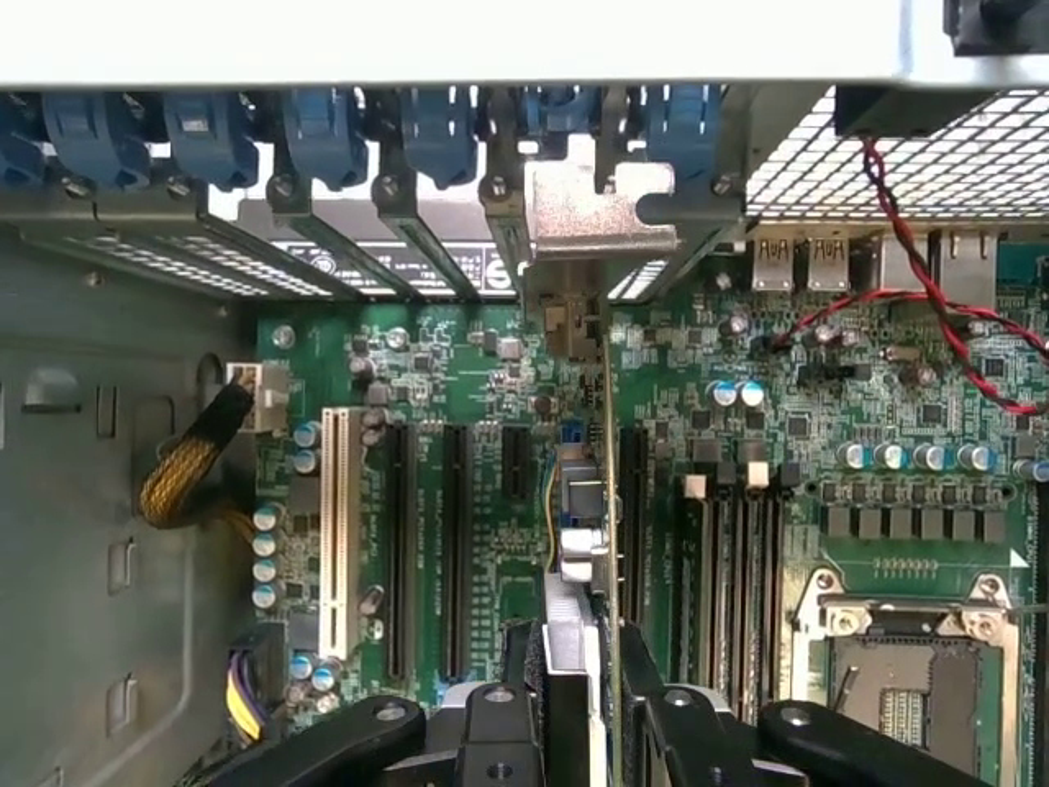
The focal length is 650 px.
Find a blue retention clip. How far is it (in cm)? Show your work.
Pixel: (330, 133)
Opposite edges: (288, 146), (357, 130)
Apparent span = √((357 - 288)² + (146 - 130)²) = 71 px
Physical span ≈ 1.2 cm
Distance = focal length · physical span / apparent span = 650 · 1.2 / 71 = 11.0 cm
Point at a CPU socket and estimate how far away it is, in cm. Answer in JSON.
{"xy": [902, 673], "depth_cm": 22.1}
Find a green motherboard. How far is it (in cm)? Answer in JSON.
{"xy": [494, 377], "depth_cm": 23.1}
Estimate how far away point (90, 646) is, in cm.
16.4
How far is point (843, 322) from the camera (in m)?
0.223
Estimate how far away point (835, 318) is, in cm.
22.3
